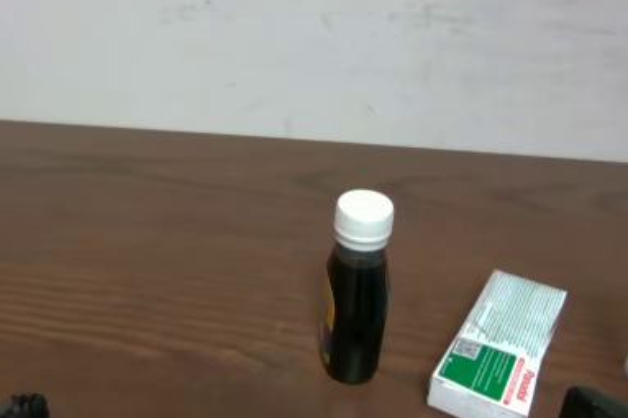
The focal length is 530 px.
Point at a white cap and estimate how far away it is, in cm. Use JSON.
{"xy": [363, 205], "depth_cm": 26.9}
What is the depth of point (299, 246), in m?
0.435
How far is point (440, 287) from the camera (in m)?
0.396
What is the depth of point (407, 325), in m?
0.360
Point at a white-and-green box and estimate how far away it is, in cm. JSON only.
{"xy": [482, 381], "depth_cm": 28.4}
